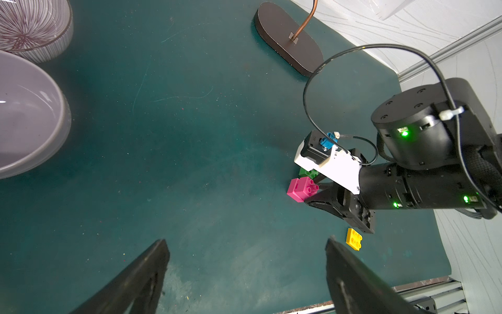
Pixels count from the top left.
Input: How far does the hand have to reach forward to get level with the bowl @ <40, 13>?
[1] 12.1 cm
[2] 38.5 cm
[3] 21.6 cm
Output: 3
Input: Estimate how far the bowl @ <40, 13> sits to the left or right of the gripper tips.
[1] right: 27.0 cm
[2] left: 27.0 cm
Output: 2
Input: Tool frame: the bowl @ <40, 13>'s up/down offset from the tool axis?
[1] up: 13.5 cm
[2] down: 13.5 cm
Output: 1
